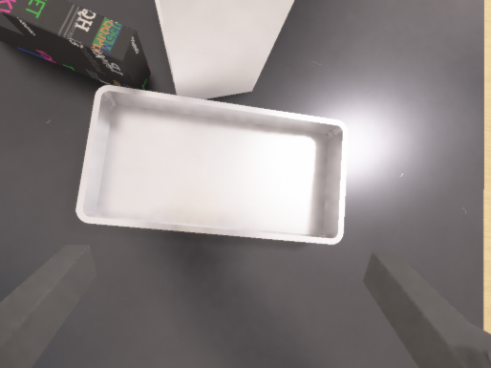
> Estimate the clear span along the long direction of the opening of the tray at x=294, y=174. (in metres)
0.203 m
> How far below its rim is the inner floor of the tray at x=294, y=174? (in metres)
0.024 m
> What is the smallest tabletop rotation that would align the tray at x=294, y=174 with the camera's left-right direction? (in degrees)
5 deg
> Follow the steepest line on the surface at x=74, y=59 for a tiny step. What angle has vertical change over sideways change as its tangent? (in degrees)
90 deg
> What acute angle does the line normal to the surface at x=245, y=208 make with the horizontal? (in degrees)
90 deg
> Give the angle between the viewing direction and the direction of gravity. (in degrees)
13 deg
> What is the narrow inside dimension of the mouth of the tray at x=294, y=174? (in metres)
0.099 m
